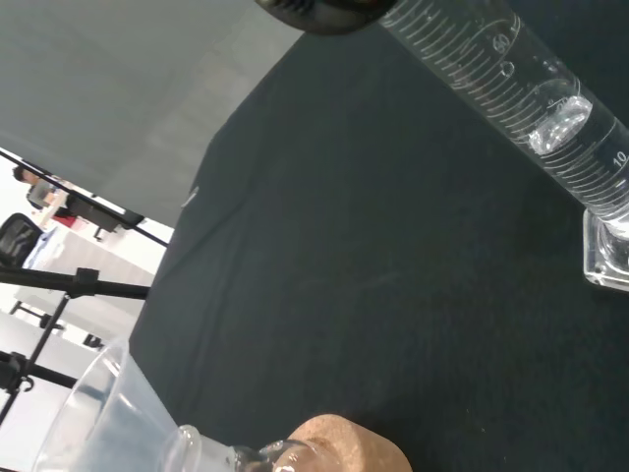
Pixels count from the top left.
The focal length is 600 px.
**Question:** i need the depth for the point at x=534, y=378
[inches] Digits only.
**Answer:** 8.8

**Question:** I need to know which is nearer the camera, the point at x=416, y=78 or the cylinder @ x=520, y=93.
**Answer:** cylinder @ x=520, y=93

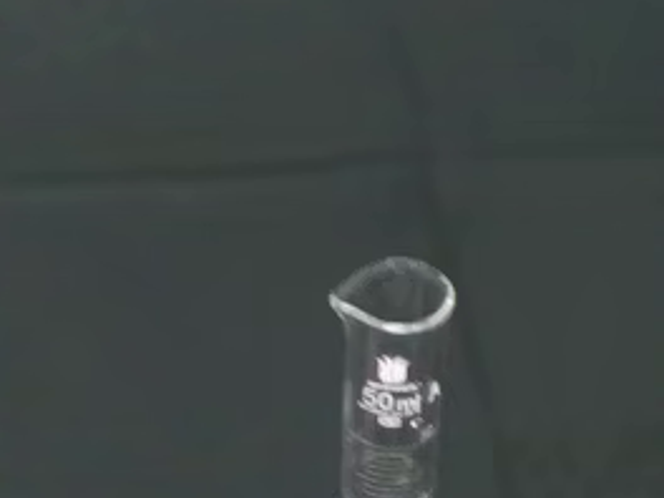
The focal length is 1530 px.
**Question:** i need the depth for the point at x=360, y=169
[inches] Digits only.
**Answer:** 29.2

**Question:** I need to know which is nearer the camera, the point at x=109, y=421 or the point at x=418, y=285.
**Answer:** point at x=418, y=285

